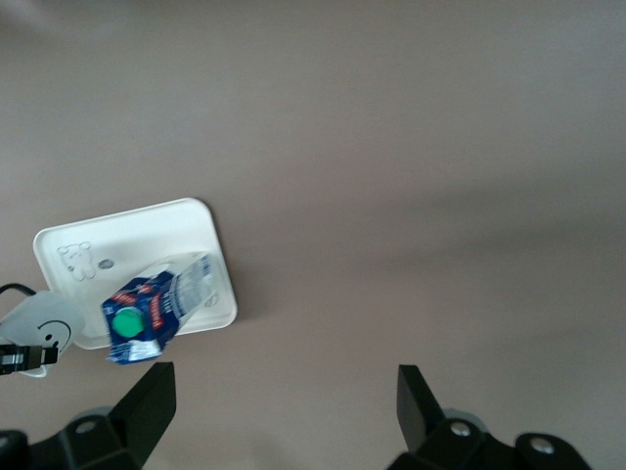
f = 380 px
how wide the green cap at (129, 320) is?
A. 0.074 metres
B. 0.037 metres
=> B
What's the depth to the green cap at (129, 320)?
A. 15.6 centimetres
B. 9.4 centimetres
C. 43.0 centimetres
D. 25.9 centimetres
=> C
